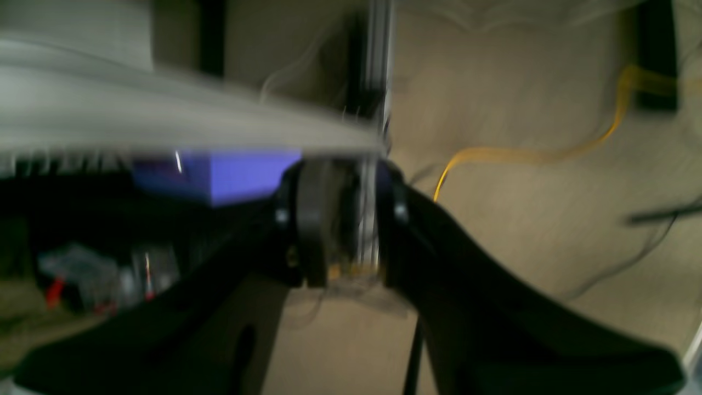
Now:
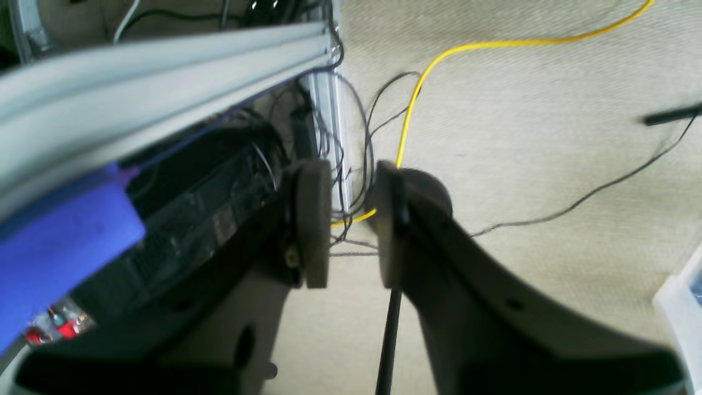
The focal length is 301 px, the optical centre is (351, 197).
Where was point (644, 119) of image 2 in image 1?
[630, 219]
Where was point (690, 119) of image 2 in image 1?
[670, 221]
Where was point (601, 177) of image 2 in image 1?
[602, 267]
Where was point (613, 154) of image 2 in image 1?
[608, 247]
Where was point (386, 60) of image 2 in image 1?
[421, 156]
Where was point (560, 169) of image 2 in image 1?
[564, 257]
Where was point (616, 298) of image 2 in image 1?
out of view
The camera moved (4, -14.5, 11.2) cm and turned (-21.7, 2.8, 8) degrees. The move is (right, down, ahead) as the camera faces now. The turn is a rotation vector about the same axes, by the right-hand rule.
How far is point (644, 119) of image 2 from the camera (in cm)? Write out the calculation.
Same point in image 1: (630, 219)
Lens distortion: small
With the camera's turn undone = (630, 219) rotated by (21.7, -2.8, -8) degrees = (614, 64)
Disparity in y = 64 - 119 = -55 px
Pixels from centre = 64 - 197 = -133 px
Depth = (focal length · move down - pixels from centre · move ahead) / disparity = (301 · (-14.5) - (-133) · 11.2) / (-55) = (-4364.5 - (-1489.6)) / (-55) = -2874.9 / (-55) = 52.3 cm
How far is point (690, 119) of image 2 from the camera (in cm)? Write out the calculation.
Same point in image 1: (670, 221)
Lens distortion: too large to triangulate
Depth by eye ≈ 51.2 cm
